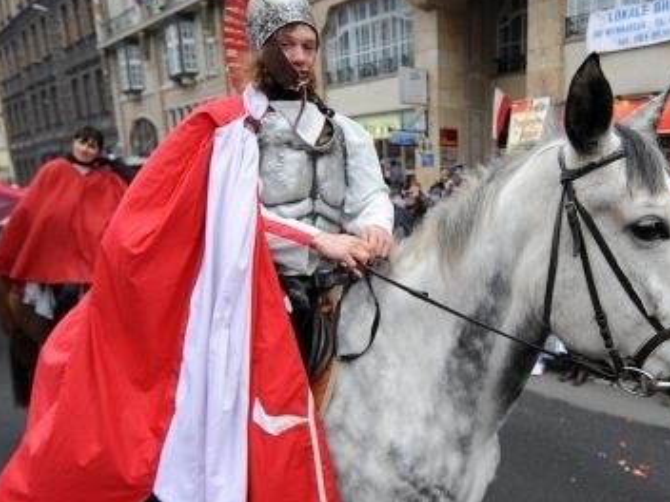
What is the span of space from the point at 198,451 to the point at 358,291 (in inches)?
31.4

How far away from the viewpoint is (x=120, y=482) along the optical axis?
203 centimetres

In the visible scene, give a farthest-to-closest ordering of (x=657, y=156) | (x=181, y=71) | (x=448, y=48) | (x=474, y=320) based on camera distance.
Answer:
(x=181, y=71) > (x=448, y=48) > (x=474, y=320) > (x=657, y=156)

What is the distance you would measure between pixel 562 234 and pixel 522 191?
199mm

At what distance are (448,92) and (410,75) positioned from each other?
1.47m

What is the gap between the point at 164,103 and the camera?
30.4m

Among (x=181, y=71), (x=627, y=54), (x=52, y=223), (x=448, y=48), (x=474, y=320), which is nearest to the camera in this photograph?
(x=474, y=320)

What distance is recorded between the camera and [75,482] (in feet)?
6.71

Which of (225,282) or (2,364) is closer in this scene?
(225,282)

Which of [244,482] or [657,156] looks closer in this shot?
[657,156]

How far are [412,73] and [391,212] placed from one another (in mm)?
14923

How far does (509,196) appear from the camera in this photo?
1.74 m

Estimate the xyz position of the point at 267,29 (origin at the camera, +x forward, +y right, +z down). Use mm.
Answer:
(2072, -219, -740)

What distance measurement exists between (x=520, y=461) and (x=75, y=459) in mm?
3562

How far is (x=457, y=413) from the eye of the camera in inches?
74.7

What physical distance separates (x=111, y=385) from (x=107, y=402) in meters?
0.06

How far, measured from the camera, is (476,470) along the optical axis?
2006 mm

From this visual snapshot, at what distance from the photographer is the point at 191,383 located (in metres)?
1.98

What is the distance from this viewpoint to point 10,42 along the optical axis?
158ft

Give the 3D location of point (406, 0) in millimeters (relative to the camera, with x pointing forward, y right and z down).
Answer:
(17809, 2189, -7300)

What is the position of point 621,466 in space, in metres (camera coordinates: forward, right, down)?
(4.27, 2.29, 1.72)

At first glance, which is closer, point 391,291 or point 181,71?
point 391,291

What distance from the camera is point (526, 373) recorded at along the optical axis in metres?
1.93
